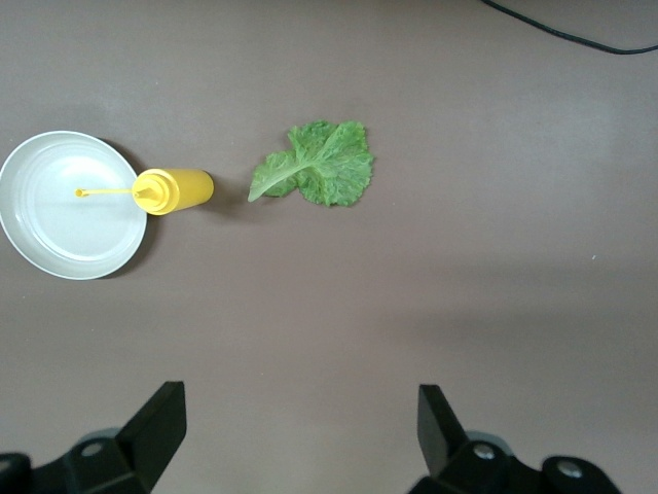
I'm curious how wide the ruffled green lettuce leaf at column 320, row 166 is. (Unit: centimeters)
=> Best guess: 14.3 cm.
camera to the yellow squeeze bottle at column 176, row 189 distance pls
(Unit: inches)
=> 16.3 in or so.
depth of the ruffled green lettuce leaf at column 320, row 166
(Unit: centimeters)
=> Roughly 51.7 cm.
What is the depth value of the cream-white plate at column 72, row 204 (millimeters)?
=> Roughly 545 mm.
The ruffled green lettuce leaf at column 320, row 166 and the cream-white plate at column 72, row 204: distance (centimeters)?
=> Around 34.8 cm, point to point.
